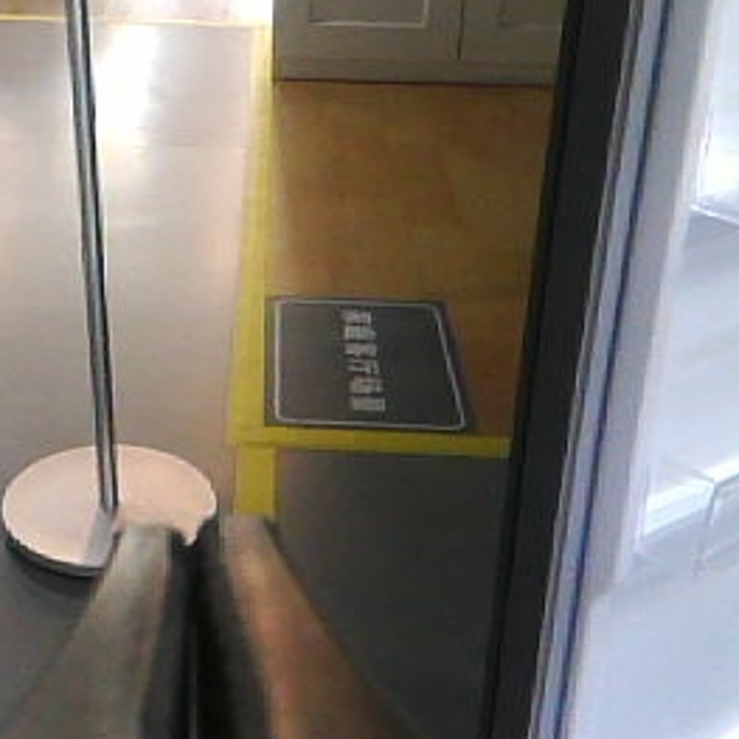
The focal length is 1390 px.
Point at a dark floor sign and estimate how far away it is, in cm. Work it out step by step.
Pixel: (366, 366)
Edge pixels: (269, 361), (457, 367)
Span in the image = √((457 - 269)² + (367 - 361)²) = 188 px
Physical span ≈ 29.2 cm
Depth = focal length · physical span / span in the image = 1390 · 29.2 / 188 = 215.9 cm
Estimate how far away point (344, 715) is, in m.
0.085
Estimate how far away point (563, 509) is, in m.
1.000
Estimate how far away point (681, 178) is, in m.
0.889
